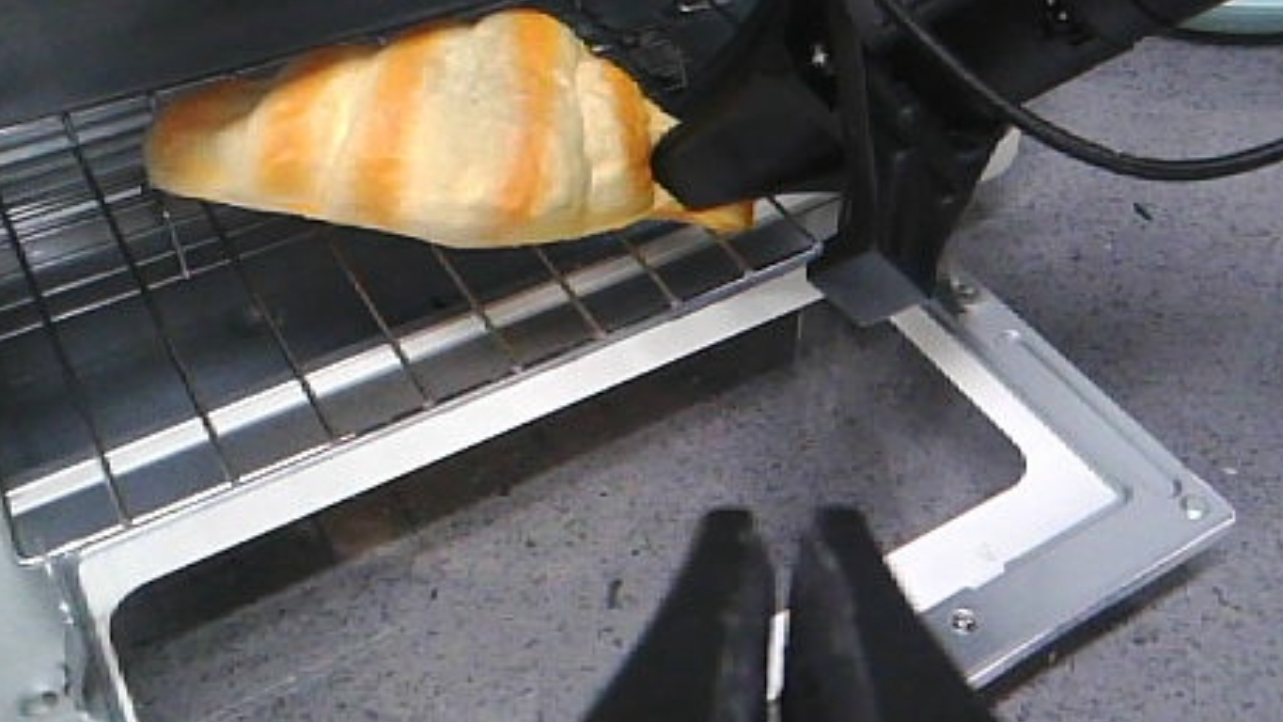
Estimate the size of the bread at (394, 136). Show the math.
Actual size ≈ 13.2 cm
Endpoints: (147, 155), (667, 116)
Apparent size = √((667 − 147)² + (155 − 116)²) = 521 px
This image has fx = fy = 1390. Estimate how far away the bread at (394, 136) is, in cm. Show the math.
Distance = focal length × actual size / apparent size = 1390 × 13.2 / 521 = 35.2 cm
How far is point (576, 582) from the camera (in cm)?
38.1
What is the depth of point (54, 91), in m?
0.452
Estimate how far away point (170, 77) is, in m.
0.472
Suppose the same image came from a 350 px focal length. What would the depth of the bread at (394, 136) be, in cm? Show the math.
Distance = focal length × actual size / apparent size = 350 × 13.2 / 521 = 8.9 cm
